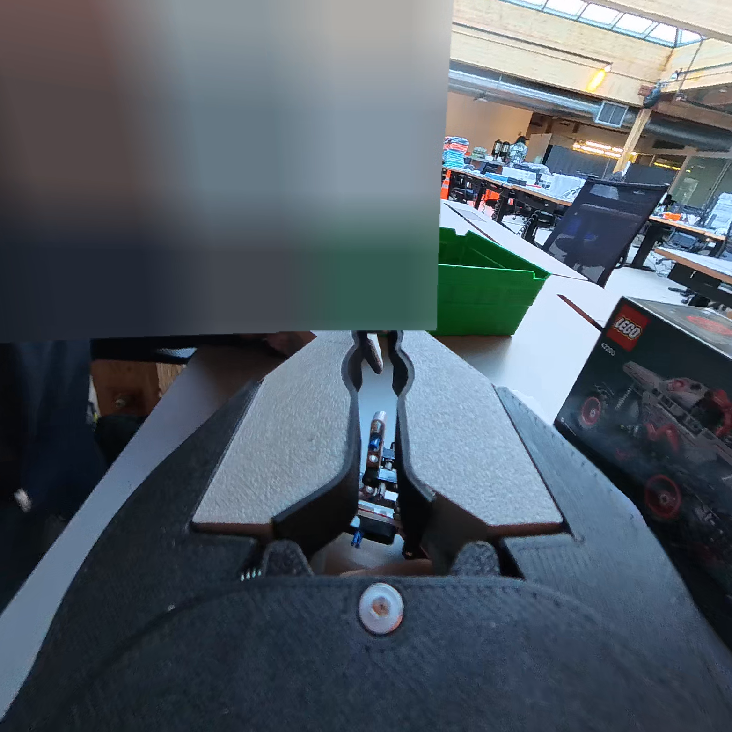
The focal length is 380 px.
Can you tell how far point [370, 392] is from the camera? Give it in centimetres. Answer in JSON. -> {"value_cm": 37.3}
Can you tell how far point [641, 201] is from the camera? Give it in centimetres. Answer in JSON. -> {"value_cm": 136.3}
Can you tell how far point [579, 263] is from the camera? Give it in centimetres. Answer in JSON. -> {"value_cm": 156.7}
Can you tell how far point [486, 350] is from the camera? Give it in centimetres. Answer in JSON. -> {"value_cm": 49.6}
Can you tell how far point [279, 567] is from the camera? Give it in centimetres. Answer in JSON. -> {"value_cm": 5.9}
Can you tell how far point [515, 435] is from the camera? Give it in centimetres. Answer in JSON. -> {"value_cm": 8.1}
